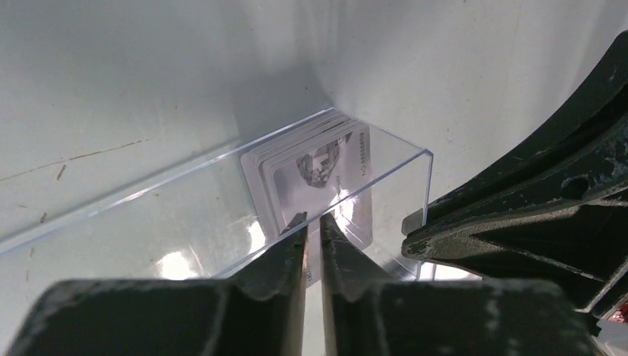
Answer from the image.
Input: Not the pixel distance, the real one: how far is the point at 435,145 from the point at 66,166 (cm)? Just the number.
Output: 22.5
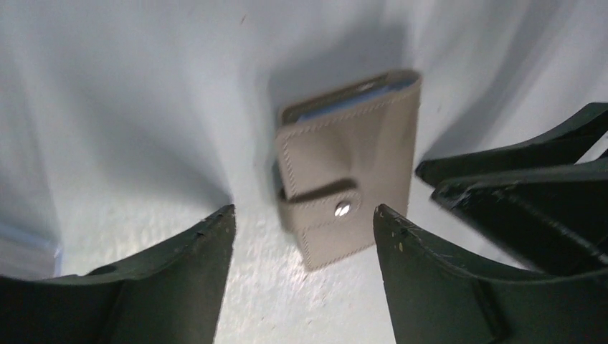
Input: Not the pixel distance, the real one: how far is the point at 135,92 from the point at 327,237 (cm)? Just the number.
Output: 11.4
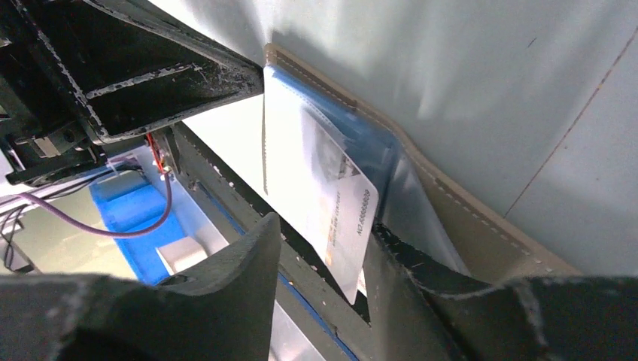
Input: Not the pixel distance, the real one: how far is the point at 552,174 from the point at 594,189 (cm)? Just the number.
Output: 0.9
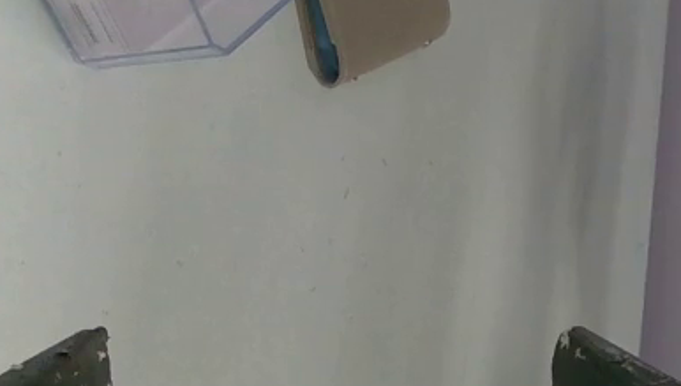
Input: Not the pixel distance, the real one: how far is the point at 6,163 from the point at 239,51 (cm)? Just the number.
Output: 10.8
